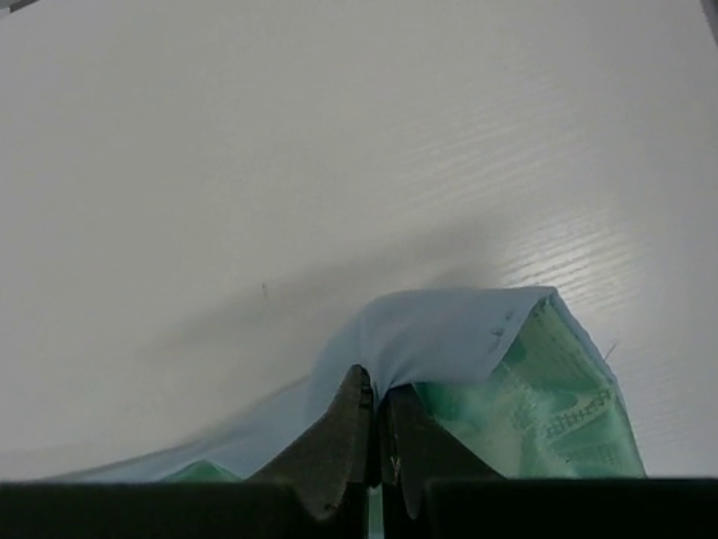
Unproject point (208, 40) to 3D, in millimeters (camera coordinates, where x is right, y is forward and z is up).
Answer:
(-89, 360, 136)

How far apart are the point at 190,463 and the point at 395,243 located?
169mm

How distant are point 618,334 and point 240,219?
8.56 inches

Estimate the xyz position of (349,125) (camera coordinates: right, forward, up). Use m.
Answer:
(-0.005, 0.339, 0.081)

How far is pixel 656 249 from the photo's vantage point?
0.303 metres

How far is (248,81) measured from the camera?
1.156 ft

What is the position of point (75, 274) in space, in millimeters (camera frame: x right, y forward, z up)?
(-172, 367, -3)

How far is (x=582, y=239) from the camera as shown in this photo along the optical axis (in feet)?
1.020

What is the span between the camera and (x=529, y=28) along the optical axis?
323mm

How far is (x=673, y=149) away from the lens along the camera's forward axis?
0.998ft

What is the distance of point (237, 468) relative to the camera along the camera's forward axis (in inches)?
12.88

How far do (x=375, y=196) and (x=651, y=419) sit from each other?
18.8 centimetres

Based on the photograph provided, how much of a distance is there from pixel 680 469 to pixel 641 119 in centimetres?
18.4

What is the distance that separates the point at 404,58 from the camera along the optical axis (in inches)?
13.20

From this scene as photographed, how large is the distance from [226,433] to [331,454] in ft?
0.875

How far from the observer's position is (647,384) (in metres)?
0.301

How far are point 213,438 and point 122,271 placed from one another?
0.113m

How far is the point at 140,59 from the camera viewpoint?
36.9 cm
